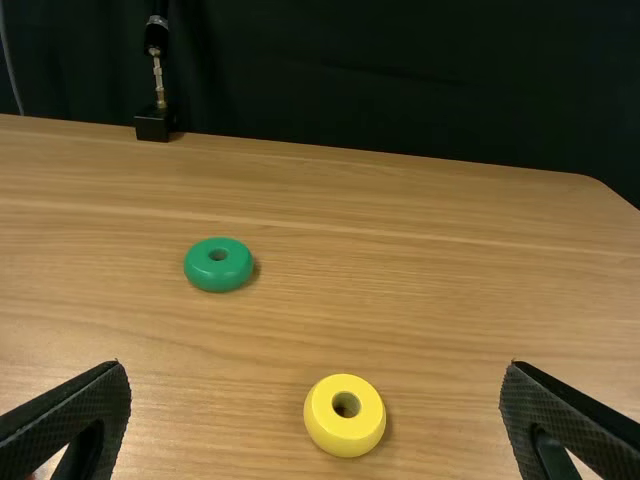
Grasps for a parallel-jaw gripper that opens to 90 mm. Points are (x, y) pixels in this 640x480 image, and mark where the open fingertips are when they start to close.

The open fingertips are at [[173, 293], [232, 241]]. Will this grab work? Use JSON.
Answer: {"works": true}

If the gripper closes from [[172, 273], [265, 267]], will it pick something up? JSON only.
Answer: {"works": true}

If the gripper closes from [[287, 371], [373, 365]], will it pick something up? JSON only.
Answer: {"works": false, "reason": "misses"}

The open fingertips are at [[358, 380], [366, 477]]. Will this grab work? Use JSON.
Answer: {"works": true}

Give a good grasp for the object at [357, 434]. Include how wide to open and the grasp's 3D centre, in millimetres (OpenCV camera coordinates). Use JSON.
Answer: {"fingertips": [[287, 403], [399, 441]], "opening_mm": 70, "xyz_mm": [17, 110, 234]}

